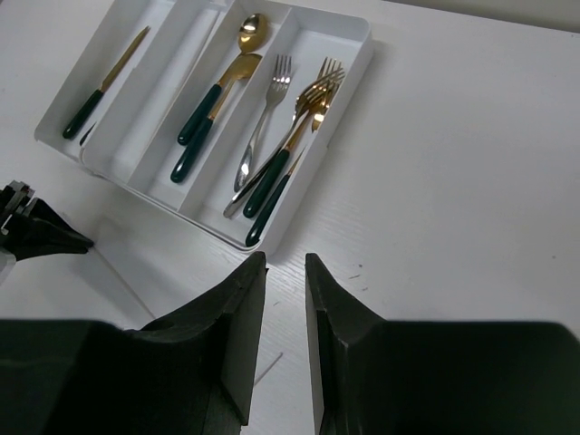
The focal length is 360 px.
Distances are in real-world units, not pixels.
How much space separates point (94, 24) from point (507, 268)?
0.65 meters

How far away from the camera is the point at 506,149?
32.0 centimetres

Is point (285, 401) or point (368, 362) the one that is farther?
point (285, 401)

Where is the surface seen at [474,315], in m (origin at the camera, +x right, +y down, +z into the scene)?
(0.147, 0.084, 0.294)

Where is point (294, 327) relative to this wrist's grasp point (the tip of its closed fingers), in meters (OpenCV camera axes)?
(0.003, 0.087, 0.186)

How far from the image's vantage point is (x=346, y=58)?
387 mm

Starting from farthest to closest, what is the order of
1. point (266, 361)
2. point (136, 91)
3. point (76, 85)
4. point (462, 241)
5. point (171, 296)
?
point (76, 85)
point (136, 91)
point (171, 296)
point (266, 361)
point (462, 241)

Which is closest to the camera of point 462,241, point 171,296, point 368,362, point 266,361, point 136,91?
point 368,362

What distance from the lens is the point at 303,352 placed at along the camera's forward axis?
1.075 ft

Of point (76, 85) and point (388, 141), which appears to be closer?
point (388, 141)

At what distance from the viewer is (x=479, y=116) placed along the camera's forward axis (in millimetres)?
334

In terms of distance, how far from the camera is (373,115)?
367mm

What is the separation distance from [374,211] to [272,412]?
8.20 inches

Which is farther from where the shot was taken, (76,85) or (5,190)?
(76,85)

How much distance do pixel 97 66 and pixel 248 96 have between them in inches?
10.23

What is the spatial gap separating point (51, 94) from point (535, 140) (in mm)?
641

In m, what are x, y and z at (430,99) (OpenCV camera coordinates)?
(0.133, -0.115, 0.353)

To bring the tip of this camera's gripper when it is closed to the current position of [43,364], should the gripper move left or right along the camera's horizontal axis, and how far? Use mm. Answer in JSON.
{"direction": "left", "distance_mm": 17}

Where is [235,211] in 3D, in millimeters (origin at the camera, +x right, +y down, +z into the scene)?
(-67, -3, 379)

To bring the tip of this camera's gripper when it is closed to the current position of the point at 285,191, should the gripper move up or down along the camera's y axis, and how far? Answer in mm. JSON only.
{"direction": "up", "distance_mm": 40}

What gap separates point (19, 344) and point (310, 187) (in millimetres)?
340

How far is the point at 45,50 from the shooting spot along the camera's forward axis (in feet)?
1.87

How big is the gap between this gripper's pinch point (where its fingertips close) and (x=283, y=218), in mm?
195

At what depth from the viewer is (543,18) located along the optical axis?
337mm

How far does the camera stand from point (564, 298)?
278 mm

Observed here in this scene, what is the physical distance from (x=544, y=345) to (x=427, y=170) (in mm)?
324

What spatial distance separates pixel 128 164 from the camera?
0.44 metres
